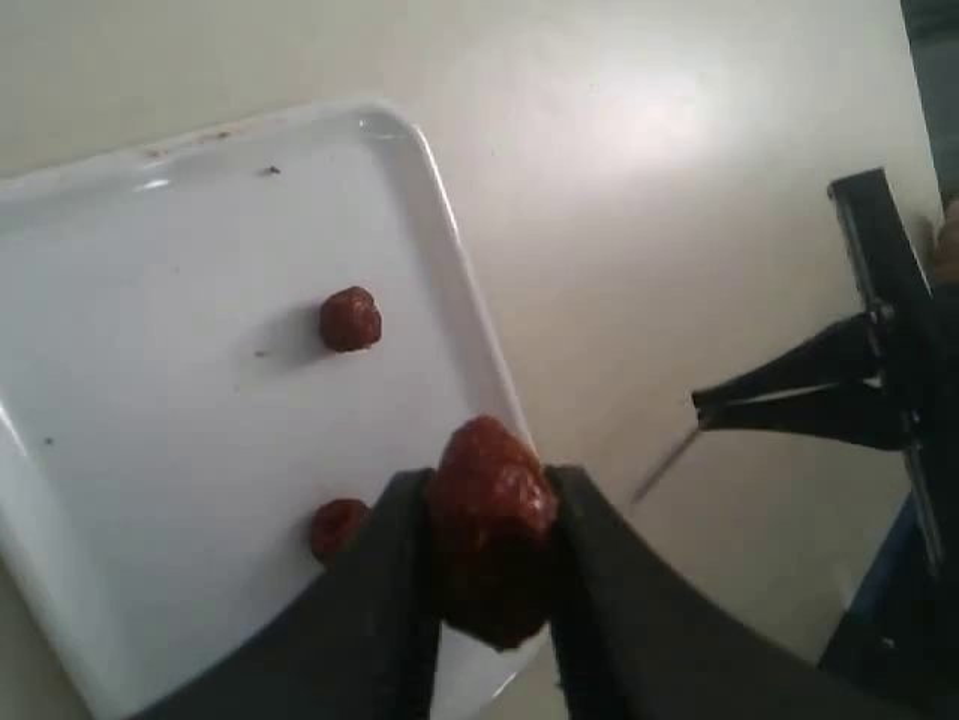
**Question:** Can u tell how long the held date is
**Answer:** The real-world length of the held date comes to approximately 0.034 m.

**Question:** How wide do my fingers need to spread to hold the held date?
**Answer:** The span of the held date from edge to edge is 0.017 m.

